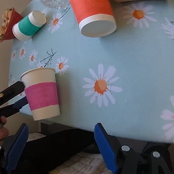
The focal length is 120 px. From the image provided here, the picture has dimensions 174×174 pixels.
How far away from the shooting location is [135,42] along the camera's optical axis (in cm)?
14.7

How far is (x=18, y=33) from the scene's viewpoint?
10.81 inches

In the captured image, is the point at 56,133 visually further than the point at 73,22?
Yes

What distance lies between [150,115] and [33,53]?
0.337 m

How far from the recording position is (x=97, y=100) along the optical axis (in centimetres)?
17.9

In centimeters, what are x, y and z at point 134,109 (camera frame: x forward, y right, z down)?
(14.4, 6.4, 2.8)

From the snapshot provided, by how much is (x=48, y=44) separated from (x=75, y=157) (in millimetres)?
467

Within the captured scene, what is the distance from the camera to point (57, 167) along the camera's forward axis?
364 millimetres

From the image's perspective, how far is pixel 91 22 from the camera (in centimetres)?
13.4

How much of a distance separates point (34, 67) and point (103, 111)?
0.237 meters

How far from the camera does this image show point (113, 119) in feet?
0.528

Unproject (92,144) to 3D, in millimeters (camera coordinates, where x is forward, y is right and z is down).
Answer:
(563, 40, 301)

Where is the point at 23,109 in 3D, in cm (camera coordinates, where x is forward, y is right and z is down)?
(33.8, -21.0, 7.5)

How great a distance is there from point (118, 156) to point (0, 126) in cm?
22.1

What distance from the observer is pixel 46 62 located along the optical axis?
269mm

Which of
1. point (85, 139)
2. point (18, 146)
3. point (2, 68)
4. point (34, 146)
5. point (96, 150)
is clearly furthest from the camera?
point (2, 68)

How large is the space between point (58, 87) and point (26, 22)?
0.210m

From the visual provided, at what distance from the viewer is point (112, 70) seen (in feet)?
0.552

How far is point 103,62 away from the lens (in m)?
0.177

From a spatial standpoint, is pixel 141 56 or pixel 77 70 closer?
pixel 141 56

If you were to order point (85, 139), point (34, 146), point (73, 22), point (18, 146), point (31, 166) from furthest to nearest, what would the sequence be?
1. point (85, 139)
2. point (34, 146)
3. point (31, 166)
4. point (73, 22)
5. point (18, 146)

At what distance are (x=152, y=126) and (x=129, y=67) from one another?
0.271 ft
